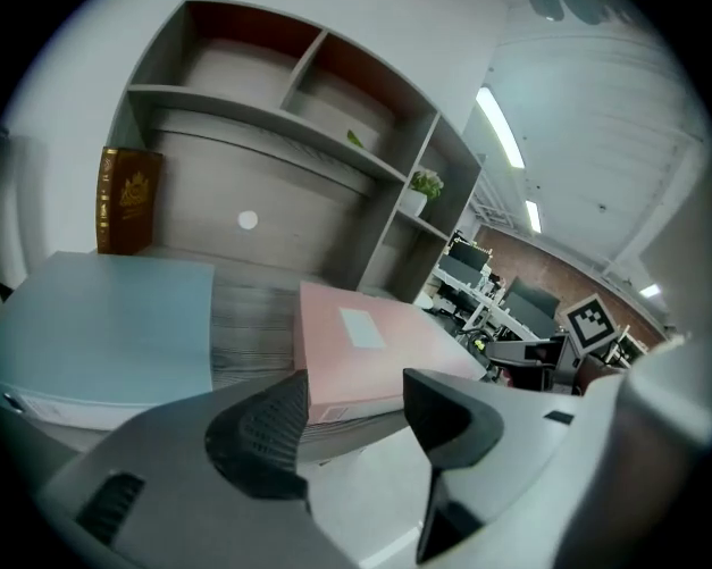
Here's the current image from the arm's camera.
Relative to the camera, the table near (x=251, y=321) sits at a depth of twenty-five centimetres.
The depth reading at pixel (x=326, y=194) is forty-two centimetres.
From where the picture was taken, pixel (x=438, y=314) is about two hundred eighty-four centimetres away.
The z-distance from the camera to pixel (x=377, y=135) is thirty-eight centimetres.
